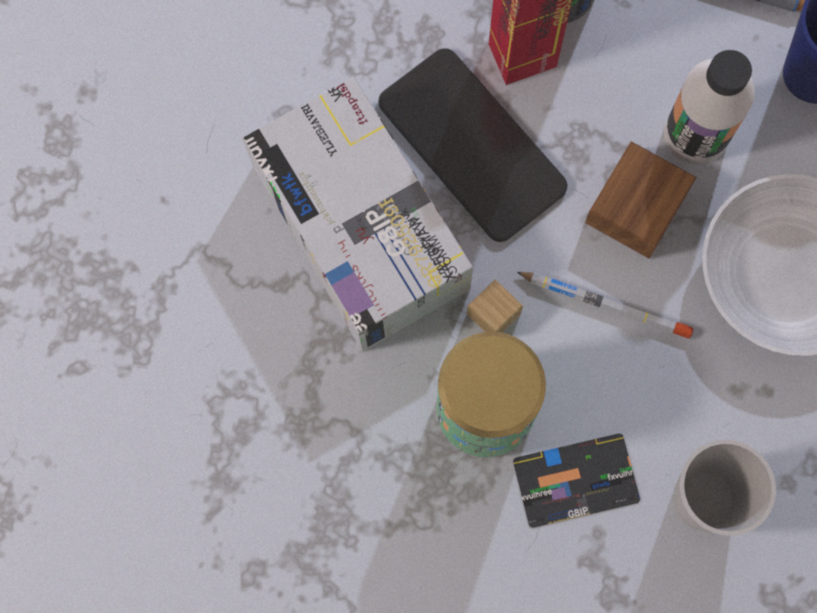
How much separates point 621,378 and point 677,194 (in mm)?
147

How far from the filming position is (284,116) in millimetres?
1027

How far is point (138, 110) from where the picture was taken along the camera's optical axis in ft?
3.61

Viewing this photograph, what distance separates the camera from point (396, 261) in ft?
3.28

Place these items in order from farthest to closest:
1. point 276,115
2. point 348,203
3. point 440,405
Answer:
point 276,115
point 348,203
point 440,405

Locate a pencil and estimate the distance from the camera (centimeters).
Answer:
(608, 304), 104.9 centimeters

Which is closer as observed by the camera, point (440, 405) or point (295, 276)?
point (440, 405)

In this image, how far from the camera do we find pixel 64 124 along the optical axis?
1099mm

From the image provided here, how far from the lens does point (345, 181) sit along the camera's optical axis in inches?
39.94

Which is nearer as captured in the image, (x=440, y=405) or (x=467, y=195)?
(x=440, y=405)

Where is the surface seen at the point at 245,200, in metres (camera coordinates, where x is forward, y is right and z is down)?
(1.082, -0.129, -0.084)

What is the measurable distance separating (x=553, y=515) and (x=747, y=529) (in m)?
0.15

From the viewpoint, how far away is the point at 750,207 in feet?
3.47

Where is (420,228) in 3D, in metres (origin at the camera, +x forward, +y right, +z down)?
(1.005, 0.009, -0.057)

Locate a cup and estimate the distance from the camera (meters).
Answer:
(724, 488), 1.020 meters

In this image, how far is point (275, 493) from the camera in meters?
1.03

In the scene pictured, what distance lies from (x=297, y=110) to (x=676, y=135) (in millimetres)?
292

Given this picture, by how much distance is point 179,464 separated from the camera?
1.03m

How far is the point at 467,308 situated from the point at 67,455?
32.3cm
